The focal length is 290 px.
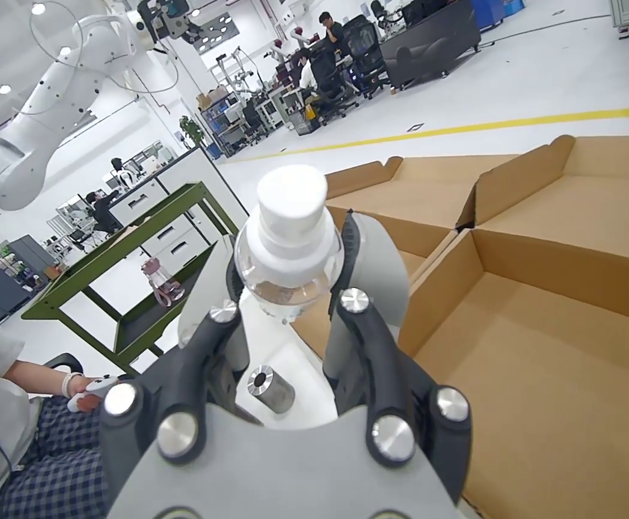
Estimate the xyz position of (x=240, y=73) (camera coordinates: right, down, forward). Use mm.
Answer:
(-1691, -4143, 5968)

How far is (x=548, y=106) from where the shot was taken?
1681 mm

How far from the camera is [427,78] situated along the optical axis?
3479 millimetres

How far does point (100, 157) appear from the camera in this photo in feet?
18.203

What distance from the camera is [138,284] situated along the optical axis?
2.993 metres

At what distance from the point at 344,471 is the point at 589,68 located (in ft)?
9.306

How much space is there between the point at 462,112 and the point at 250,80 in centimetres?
541.5

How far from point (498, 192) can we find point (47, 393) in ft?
3.464

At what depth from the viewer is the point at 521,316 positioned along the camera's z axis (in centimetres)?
29.9

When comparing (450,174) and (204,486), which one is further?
(450,174)

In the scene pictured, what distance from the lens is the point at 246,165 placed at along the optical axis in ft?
16.533

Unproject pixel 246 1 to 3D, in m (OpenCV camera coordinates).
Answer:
(-1.586, -5.977, 5.949)

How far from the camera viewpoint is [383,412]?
65mm

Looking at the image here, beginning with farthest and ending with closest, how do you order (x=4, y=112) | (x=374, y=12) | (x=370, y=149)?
(x=4, y=112)
(x=374, y=12)
(x=370, y=149)

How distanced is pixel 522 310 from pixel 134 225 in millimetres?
1287

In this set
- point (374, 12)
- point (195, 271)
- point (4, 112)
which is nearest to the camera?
point (195, 271)

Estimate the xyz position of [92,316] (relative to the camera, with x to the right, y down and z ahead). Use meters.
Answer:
(-2.443, 0.629, 2.986)

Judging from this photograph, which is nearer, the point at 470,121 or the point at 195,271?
the point at 195,271

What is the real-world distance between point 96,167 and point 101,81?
6769 mm

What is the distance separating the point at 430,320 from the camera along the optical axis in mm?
331

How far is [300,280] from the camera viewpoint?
9.6 centimetres

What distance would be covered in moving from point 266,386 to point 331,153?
123.10 inches

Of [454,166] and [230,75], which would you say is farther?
[230,75]
